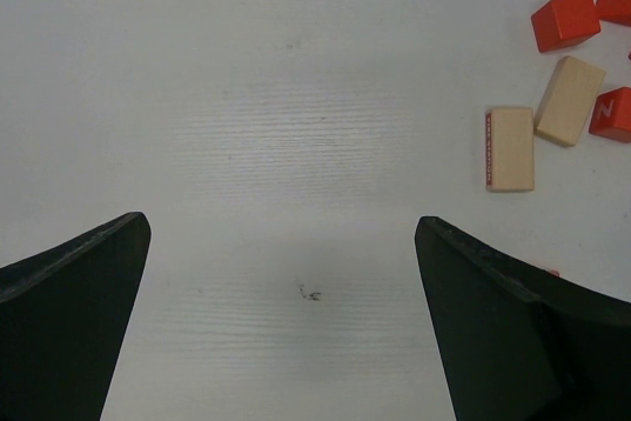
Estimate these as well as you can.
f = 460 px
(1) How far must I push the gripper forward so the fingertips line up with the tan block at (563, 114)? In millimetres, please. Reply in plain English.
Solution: Close to 156 mm.
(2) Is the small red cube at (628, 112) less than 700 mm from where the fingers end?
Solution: yep
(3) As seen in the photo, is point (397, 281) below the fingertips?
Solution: Yep.
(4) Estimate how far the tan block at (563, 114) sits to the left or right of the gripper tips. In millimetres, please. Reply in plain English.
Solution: Maybe 193 mm right.
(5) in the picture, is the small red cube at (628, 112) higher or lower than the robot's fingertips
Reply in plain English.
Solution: The small red cube at (628, 112) is higher in the picture.
